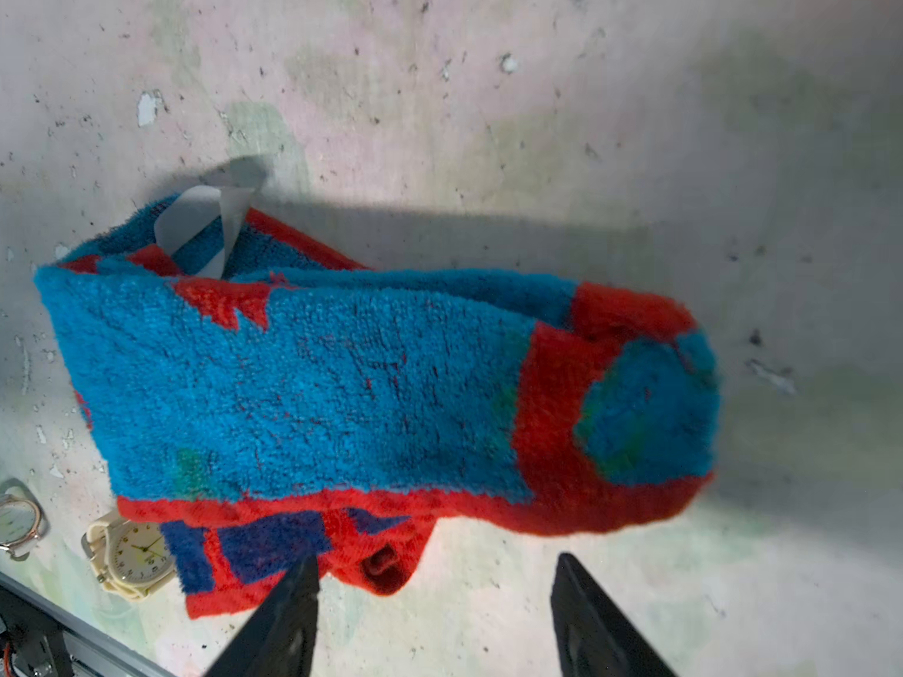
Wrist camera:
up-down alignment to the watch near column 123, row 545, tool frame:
down 3.4 in
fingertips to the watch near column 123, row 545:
7.5 in
